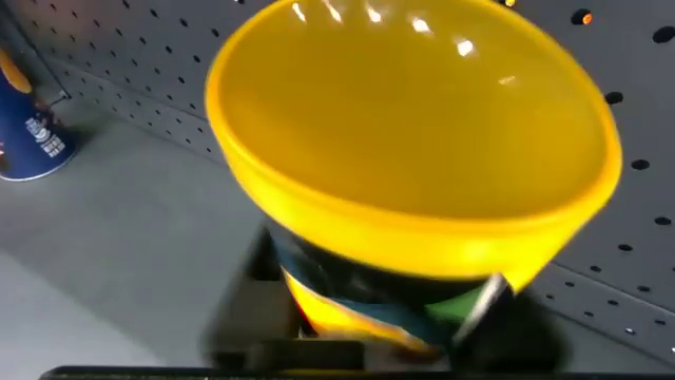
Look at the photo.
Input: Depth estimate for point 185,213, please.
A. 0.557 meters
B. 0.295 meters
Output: B.
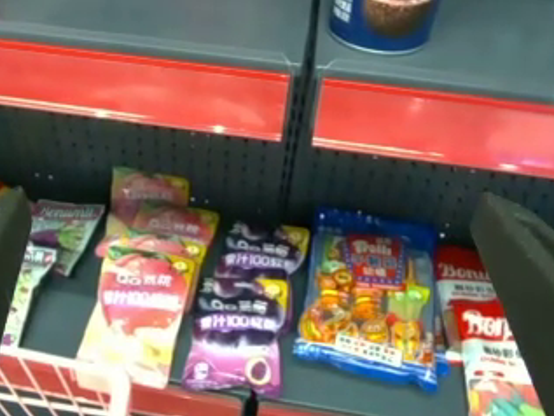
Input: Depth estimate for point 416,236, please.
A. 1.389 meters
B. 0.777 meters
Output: B.
